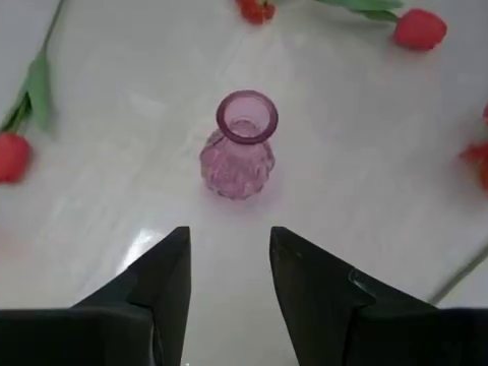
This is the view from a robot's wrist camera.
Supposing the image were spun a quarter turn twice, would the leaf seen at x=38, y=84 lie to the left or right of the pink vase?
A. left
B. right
B
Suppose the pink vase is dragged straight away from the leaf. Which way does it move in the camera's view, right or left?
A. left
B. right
B
